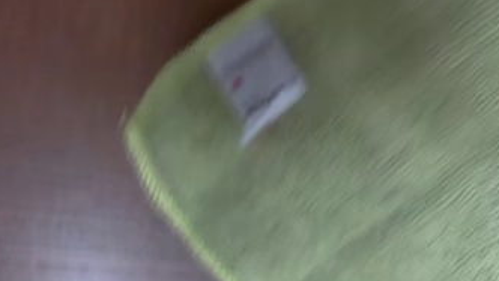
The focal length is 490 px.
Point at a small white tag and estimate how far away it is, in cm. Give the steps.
Position in the image: (253, 66)
Endpoints: (228, 43), (277, 117)
Size in the image = √((277 − 228)² + (117 − 43)²) = 89 px
Real size ≈ 2.7 cm
Distance = focal length × real size / size in the image = 490 × 2.7 / 89 = 14.9 cm
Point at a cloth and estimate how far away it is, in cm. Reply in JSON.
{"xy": [483, 221], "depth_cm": 16.9}
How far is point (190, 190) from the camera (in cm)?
15.4
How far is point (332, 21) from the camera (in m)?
0.151
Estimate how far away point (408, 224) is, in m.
0.166
